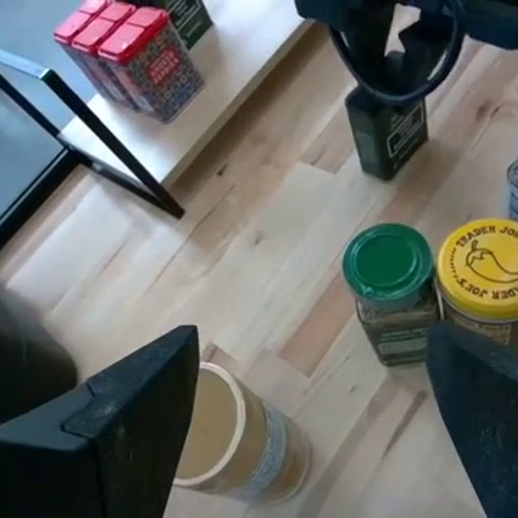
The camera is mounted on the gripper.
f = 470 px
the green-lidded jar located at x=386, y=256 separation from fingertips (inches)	5.3
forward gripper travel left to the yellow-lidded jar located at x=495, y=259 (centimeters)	10.2
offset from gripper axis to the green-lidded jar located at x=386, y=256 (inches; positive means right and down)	(2.0, 0.8)
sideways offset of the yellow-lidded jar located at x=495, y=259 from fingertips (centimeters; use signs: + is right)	9.5
